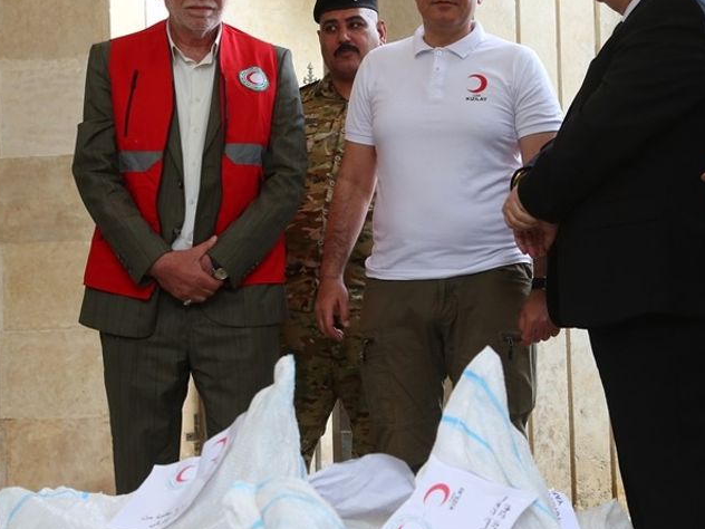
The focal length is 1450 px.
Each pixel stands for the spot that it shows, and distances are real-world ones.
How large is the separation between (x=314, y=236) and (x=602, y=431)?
137 cm

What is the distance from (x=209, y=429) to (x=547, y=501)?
2.39 meters

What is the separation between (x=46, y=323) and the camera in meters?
7.52

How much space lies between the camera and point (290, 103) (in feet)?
13.0

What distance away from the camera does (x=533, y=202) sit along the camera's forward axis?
3179 mm

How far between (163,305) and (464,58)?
1.03m

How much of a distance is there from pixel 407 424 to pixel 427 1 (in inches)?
44.6

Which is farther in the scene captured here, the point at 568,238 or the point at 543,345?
the point at 543,345

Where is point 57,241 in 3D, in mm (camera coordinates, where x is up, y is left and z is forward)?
(118, 1508, 7519)

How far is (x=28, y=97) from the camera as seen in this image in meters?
7.59

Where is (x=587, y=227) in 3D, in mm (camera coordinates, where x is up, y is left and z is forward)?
(81, -511, 3134)

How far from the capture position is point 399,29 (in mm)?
5255

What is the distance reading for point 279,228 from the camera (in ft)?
12.4

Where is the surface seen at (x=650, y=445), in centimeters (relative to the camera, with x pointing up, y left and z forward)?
(-38, -63, 302)

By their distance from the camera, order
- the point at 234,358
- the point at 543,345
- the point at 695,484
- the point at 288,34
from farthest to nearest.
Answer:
the point at 288,34, the point at 543,345, the point at 234,358, the point at 695,484

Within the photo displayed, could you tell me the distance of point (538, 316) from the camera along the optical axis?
3.51 metres

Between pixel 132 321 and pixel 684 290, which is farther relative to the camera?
pixel 132 321

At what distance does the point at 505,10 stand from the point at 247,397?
2029 mm

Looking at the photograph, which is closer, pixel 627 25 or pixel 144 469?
pixel 627 25

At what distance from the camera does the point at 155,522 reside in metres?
1.78

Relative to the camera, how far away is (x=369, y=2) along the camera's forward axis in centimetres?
478

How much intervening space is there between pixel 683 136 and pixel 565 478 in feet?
7.49

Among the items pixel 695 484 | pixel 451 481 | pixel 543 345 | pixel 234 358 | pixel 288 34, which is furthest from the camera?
pixel 288 34
